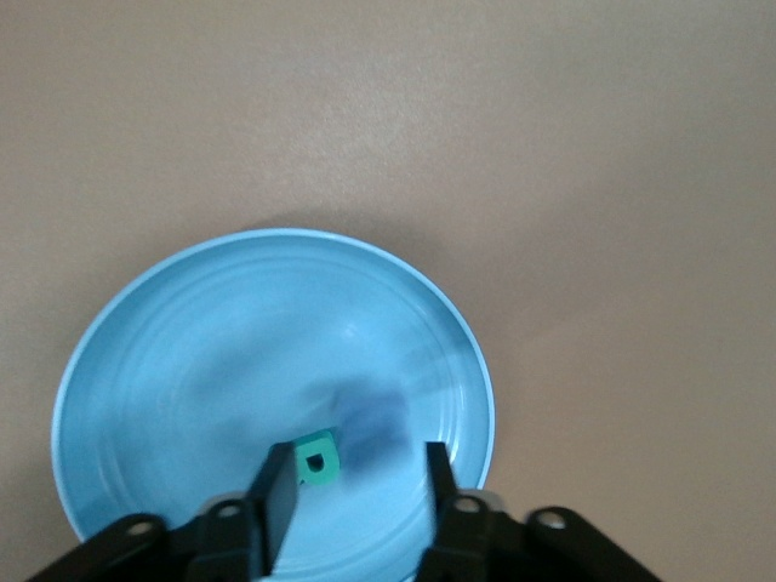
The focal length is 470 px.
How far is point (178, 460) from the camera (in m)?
0.227
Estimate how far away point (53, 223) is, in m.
0.207
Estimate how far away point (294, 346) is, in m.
0.229
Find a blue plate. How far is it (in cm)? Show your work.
Location: (260, 338)
Endpoints: (72, 356), (492, 447)
Apparent size = √((492 − 72)² + (447 − 356)²) = 430 px
True size ≈ 19.3 cm
Depth = focal length × true size / apparent size = 470 × 19.3 / 430 = 21.1 cm
